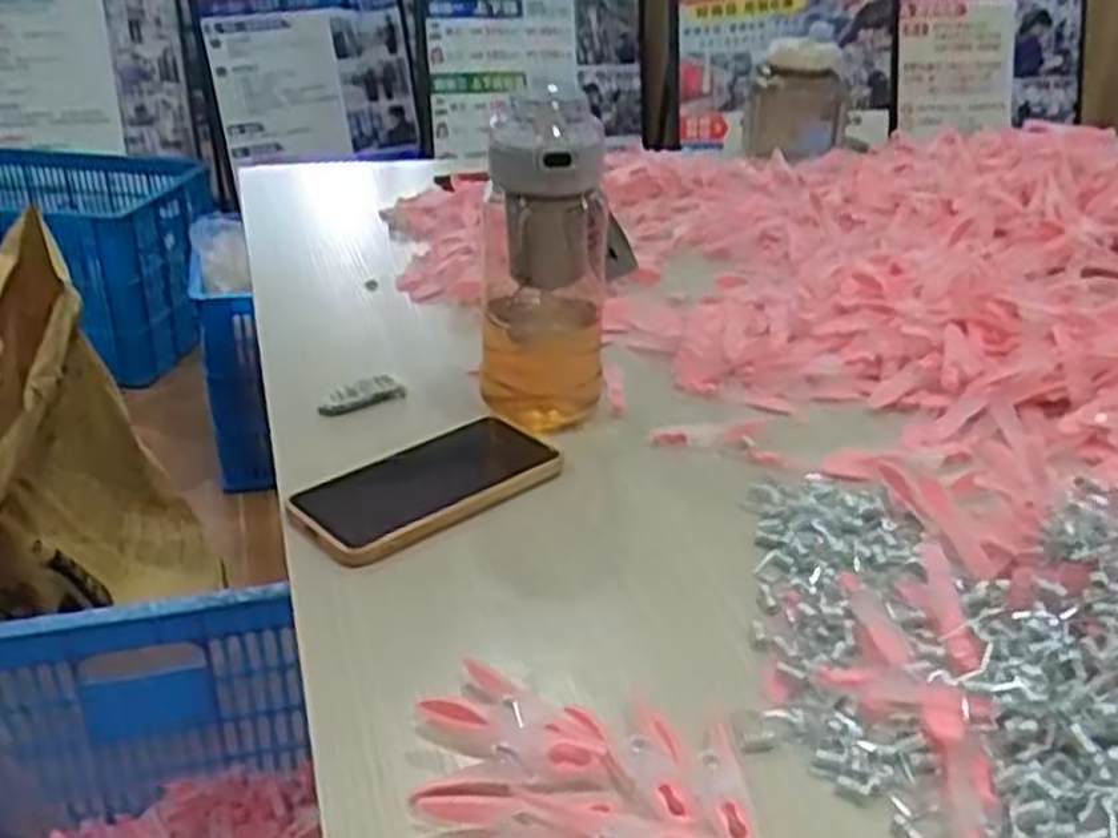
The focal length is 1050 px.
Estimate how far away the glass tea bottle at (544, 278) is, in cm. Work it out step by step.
Edge pixels: (546, 85), (542, 433)
True span across the view ≈ 22.6 cm
Apparent span = √((546 − 542)² + (433 − 85)²) = 348 px
Depth = focal length × true span / apparent span = 1050 × 22.6 / 348 = 68.2 cm
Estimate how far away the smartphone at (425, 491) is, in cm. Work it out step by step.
Edge pixels: (310, 537), (545, 442)
True span across the view ≈ 15.1 cm
Apparent span = √((545 − 310)² + (537 − 442)²) = 253 px
Depth = focal length × true span / apparent span = 1050 × 15.1 / 253 = 62.7 cm
